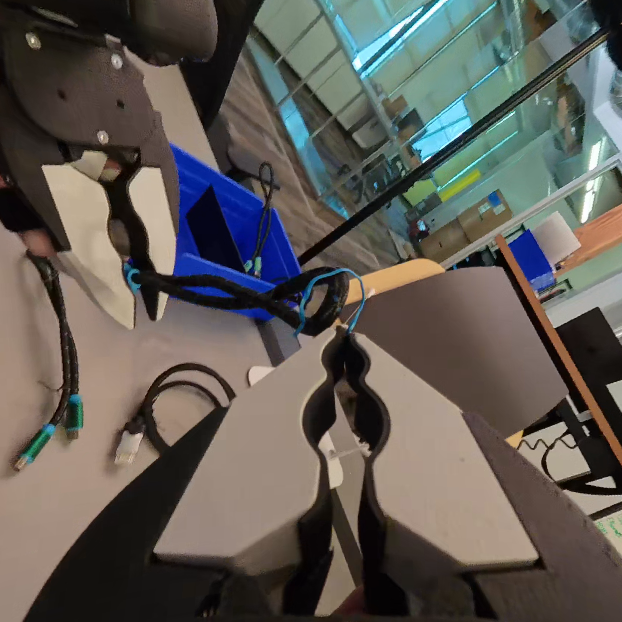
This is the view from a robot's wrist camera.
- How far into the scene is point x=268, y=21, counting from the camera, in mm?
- roughly 5107 millimetres
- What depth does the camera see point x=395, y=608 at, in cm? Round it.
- roughly 40 centimetres
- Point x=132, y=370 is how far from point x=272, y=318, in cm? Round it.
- roughly 32 centimetres
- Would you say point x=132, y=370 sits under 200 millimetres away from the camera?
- no
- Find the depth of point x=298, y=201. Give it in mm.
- roughly 3663 millimetres
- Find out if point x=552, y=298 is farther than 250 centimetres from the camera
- yes
